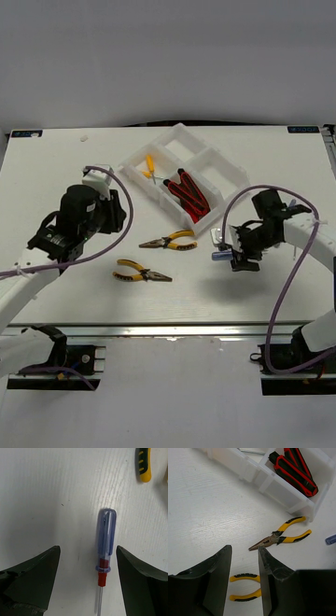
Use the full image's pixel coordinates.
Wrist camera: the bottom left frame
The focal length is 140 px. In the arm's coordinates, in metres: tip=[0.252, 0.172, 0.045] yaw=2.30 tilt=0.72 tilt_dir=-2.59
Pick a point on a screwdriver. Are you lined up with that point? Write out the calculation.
Screwdriver: pixel (106, 535)
Spot straight below the gripper: (84, 541)
Error right in the picture ≈ 0.026 m
Error up in the picture ≈ 0.011 m
Picture right, in the arm's axes = (cos(yaw), sin(yaw)) = (cos(2.30), sin(2.30)) = (-0.666, 0.746)
Picture up, in the arm's axes = (-sin(yaw), cos(yaw)) = (-0.746, -0.666)
Move = error right * picture right + error up * picture up = 0.026 * (-0.666, 0.746) + 0.011 * (-0.746, -0.666) = (-0.026, 0.012) m
Goal = tip + move = (0.252, 0.172) + (-0.026, 0.012) = (0.226, 0.184) m
Distance to move = sqrt((-0.026)^2 + 0.012^2) = 0.029 m
Lined up (within 0.02 m)? 0.029 >= 0.02, so no
